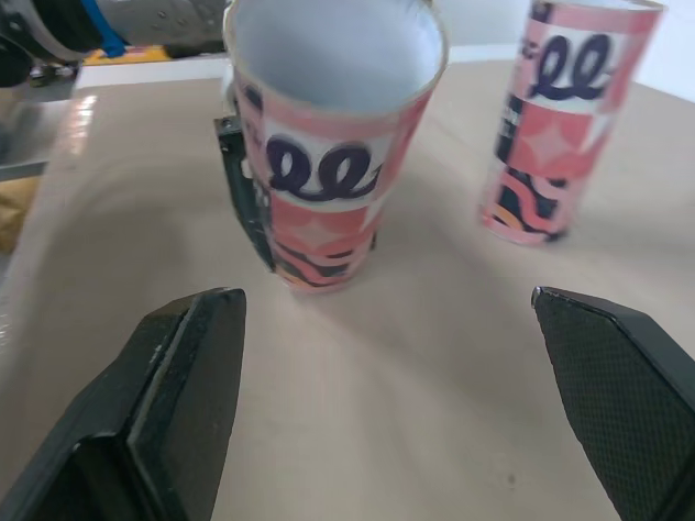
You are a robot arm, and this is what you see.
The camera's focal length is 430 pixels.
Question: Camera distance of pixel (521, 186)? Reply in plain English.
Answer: Around 27.8 cm.

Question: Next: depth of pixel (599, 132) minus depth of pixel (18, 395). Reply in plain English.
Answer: 5.7 cm more distance.

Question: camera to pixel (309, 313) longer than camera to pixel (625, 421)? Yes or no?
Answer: Yes.

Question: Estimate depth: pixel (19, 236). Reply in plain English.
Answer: The depth is 28.0 cm.

